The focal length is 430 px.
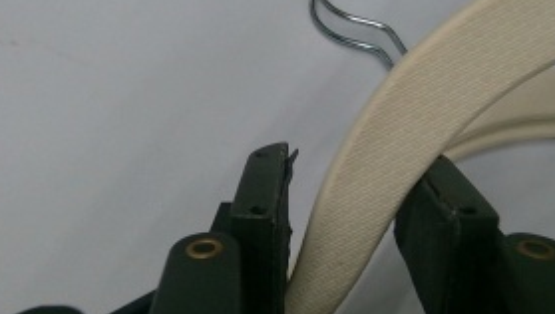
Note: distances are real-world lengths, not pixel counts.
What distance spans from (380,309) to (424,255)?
57 millimetres

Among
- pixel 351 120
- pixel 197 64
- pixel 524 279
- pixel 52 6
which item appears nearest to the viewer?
pixel 524 279

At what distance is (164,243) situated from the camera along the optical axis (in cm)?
15.5

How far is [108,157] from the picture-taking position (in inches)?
6.83

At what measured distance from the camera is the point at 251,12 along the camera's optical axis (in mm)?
186

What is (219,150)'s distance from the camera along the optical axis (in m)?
0.164

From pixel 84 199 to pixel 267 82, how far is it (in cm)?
8.4

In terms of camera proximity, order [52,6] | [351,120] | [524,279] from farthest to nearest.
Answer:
[52,6] → [351,120] → [524,279]

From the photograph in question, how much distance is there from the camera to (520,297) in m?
0.060

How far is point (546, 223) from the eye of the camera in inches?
5.15

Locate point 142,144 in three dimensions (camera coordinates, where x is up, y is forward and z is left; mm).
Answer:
(5, 172, 53)

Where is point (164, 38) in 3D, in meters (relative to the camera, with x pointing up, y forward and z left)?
(0.052, 0.191, 0.049)

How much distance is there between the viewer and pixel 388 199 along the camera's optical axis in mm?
80

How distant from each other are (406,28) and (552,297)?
0.429 ft

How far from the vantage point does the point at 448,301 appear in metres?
0.075

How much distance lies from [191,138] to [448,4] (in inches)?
4.50

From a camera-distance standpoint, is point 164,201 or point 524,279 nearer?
point 524,279

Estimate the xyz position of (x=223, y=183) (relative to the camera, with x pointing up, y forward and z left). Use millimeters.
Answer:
(-10, 159, 19)

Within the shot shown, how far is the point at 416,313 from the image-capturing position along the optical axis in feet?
0.424

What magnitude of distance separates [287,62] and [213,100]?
33 mm

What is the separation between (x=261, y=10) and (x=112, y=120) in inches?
3.05

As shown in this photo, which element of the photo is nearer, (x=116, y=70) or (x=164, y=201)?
(x=164, y=201)

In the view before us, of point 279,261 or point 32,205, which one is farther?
point 32,205
